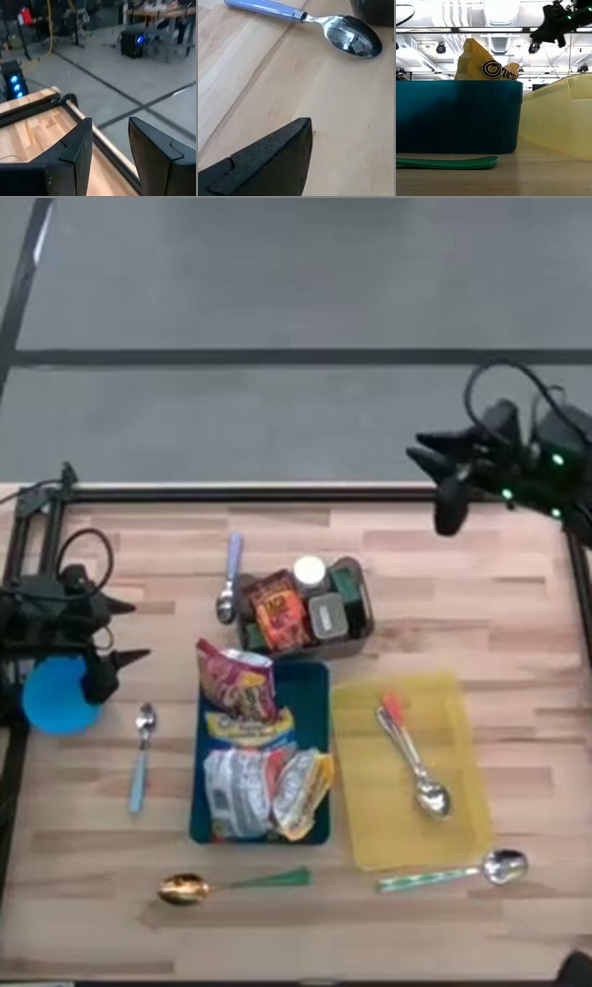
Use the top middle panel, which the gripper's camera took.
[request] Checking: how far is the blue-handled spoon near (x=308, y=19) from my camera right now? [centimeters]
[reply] roughly 27.1 centimeters
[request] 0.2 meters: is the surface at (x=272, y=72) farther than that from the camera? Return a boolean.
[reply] true
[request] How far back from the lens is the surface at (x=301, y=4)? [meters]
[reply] roughly 0.301 meters
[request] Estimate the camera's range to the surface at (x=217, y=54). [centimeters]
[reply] roughly 29.2 centimeters
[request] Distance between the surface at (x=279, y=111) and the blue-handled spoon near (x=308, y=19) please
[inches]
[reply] roughly 3.3 inches
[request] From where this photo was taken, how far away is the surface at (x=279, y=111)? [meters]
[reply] roughly 0.247 meters
